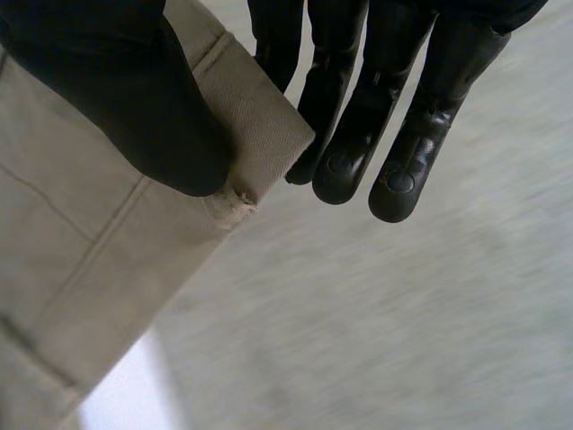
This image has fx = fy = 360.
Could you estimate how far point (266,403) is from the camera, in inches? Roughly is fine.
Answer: Around 22 in.
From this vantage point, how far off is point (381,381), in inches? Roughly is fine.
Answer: Roughly 21 in from the viewpoint.
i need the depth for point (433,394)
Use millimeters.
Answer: Estimated at 536 mm.
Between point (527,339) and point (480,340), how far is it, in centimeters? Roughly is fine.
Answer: Straight line: 7 cm.
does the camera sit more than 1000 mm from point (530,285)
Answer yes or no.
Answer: no
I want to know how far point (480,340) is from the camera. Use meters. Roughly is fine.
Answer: 0.54 m from the camera.
